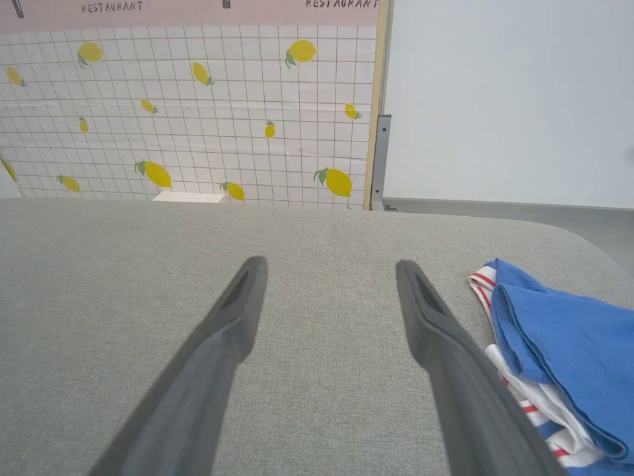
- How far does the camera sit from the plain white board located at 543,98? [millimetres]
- Approx. 850 millimetres
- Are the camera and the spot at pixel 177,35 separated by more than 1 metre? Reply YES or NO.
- NO
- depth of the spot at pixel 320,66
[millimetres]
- Approx. 774 millimetres
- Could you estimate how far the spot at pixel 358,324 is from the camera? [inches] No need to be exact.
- Approx. 12 inches
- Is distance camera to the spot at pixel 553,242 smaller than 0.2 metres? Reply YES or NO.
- NO
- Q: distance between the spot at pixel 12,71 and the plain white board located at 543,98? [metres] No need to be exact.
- Approx. 1.45 metres
